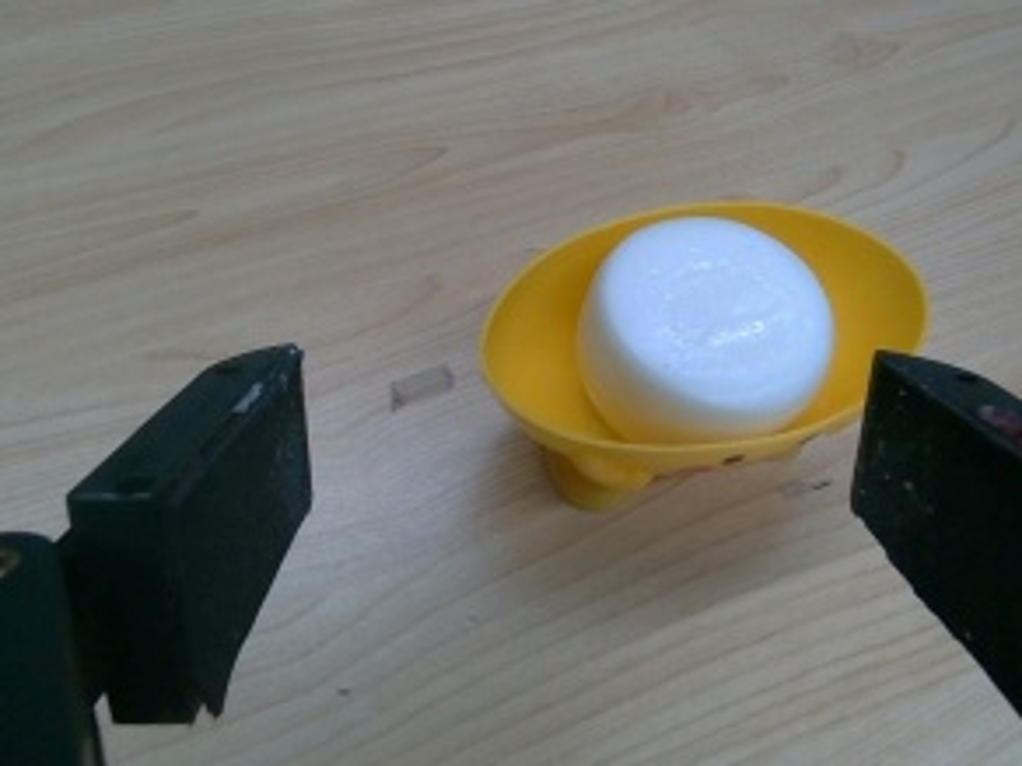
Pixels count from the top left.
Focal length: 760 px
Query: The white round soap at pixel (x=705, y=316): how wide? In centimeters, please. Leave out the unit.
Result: 6
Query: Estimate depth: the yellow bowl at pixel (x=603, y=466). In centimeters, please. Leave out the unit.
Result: 19
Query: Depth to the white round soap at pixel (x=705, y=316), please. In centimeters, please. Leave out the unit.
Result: 19
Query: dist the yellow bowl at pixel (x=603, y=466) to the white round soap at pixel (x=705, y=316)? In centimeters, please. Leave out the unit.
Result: 5
